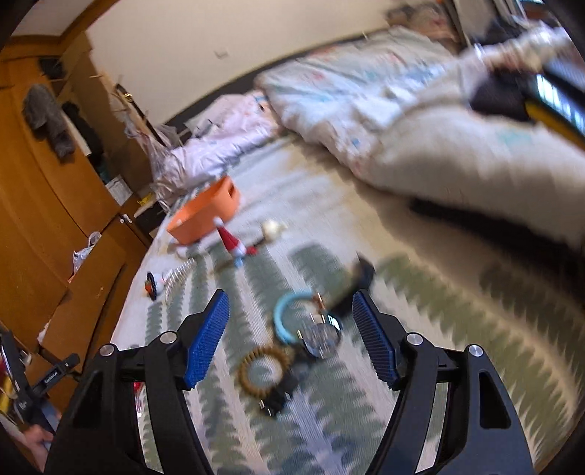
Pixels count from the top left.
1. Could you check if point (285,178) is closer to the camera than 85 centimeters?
yes
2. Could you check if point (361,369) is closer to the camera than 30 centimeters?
yes
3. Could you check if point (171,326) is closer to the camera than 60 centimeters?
yes
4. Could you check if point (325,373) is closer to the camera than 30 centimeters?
yes
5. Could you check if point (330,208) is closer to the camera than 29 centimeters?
no
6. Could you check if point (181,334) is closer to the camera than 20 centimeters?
yes
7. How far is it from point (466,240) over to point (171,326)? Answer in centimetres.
45.3 centimeters
